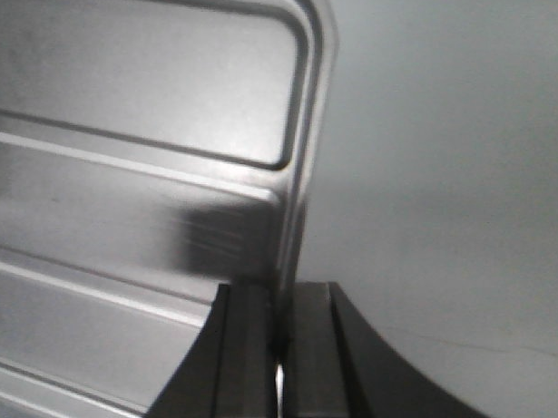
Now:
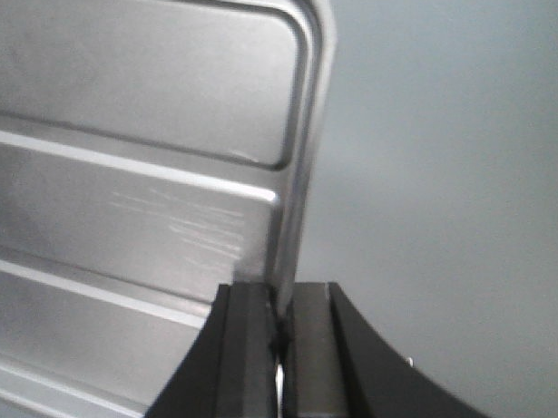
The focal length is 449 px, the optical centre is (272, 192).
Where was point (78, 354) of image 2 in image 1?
[77, 354]
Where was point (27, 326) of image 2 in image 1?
[26, 327]
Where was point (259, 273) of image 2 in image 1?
[259, 273]
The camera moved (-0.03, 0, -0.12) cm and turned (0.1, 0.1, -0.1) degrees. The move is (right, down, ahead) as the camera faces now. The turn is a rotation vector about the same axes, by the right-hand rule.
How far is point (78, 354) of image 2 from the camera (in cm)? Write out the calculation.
Same point in image 1: (77, 354)
Lens distortion: small
With the camera's turn undone = (77, 354) rotated by (-0.1, -0.1, 0.1) degrees = (76, 355)
Parallax in x = 76 - 78 = -2 px, too small to triangulate
Estimated depth ≈ 14.9 cm
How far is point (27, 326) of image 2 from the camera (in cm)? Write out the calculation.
Same point in image 1: (26, 327)
Lens distortion: small
With the camera's turn undone = (26, 327) rotated by (-0.1, -0.1, 0.1) degrees = (25, 328)
Parallax in x = 25 - 27 = -2 px, too small to triangulate
Estimated depth ≈ 15.0 cm
